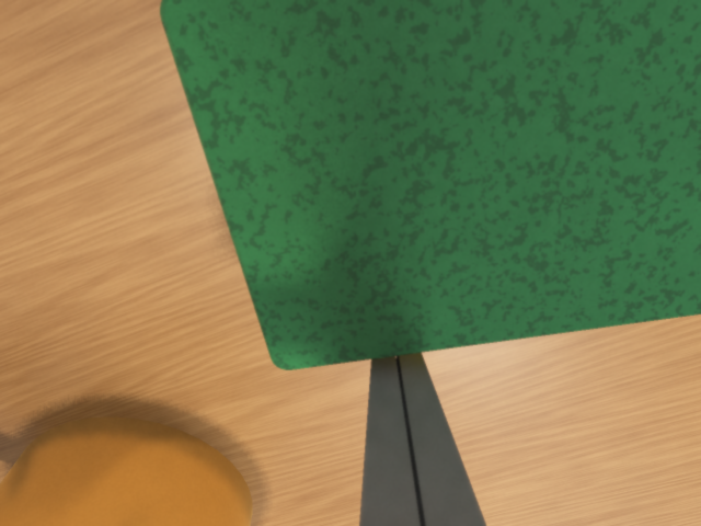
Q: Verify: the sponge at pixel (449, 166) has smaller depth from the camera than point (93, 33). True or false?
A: True
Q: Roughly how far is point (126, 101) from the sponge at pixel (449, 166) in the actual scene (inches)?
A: Looks like 2.9 in.
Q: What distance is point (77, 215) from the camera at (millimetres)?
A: It's about 117 mm away.
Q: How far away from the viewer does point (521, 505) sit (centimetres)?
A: The camera is 17.0 cm from point (521, 505).
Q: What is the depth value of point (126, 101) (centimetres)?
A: That's 10.4 cm.
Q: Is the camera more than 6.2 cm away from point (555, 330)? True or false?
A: True
